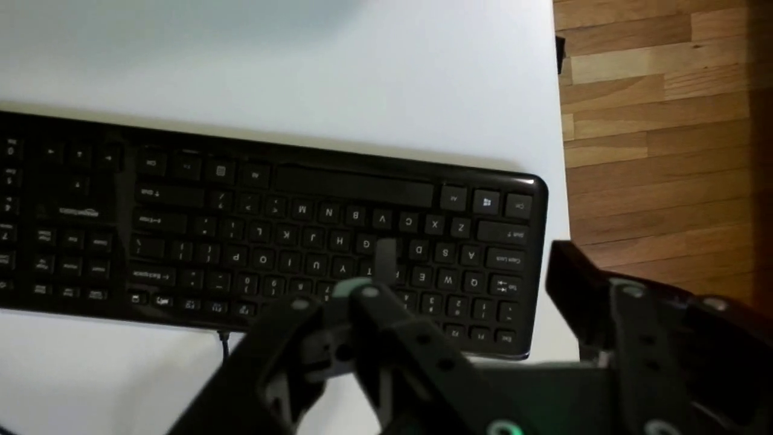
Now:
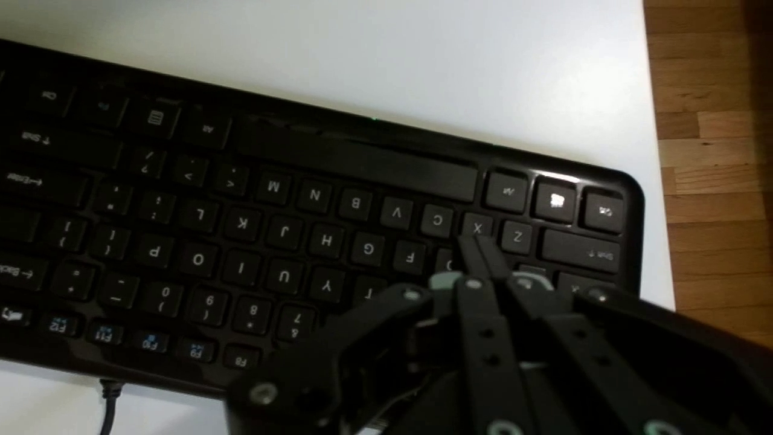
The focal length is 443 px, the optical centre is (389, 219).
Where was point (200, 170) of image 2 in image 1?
[255, 202]
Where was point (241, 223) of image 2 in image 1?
[285, 235]
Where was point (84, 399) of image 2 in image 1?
[208, 340]
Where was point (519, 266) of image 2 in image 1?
[462, 246]
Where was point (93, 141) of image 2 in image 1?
[185, 191]
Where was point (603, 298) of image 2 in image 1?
on the gripper
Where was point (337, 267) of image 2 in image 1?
[348, 257]
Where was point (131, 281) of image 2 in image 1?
[226, 276]
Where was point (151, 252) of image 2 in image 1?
[234, 258]
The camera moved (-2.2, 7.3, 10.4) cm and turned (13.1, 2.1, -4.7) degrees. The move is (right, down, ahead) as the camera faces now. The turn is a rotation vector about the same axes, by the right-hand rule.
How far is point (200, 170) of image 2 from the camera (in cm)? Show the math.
In image 1: (255, 202)
Lens distortion: small
Without the rotation = (255, 202) rotated by (-13.1, -2.1, 4.7) degrees = (233, 293)
Shift in y = 293 - 170 = 123 px
Pixels from centre = 293 - 219 = 74 px
Depth = (focal length · move down - pixels from centre · move ahead) / shift = (443 · 7.3 - 74 · 10.4) / 123 = (3233.9 - 769.6) / 123 = 2464.3 / 123 = 20.0 cm
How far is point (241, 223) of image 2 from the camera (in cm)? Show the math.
In image 1: (285, 235)
Lens distortion: small
Without the rotation = (285, 235) rotated by (-13.1, -2.1, 4.7) degrees = (259, 330)
Shift in y = 330 - 223 = 107 px
Pixels from centre = 330 - 219 = 111 px
Depth = (focal length · move down - pixels from centre · move ahead) / shift = (443 · 7.3 - 111 · 10.4) / 107 = (3233.9 - 1154.4) / 107 = 2079.5 / 107 = 19.4 cm
